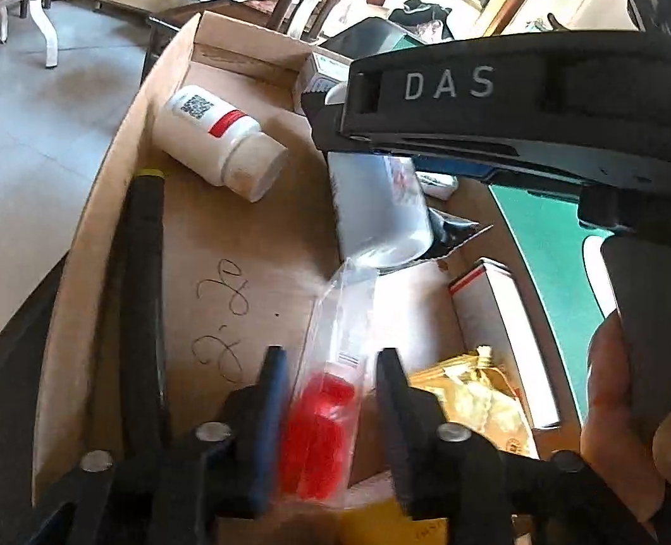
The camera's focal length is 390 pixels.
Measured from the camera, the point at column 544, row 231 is 13.4in away.
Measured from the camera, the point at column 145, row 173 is 5.6in away.
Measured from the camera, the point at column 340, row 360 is 4.9in away.
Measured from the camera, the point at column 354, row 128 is 3.1in away.
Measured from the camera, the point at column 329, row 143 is 5.7in away.
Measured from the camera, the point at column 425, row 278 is 8.1in away.
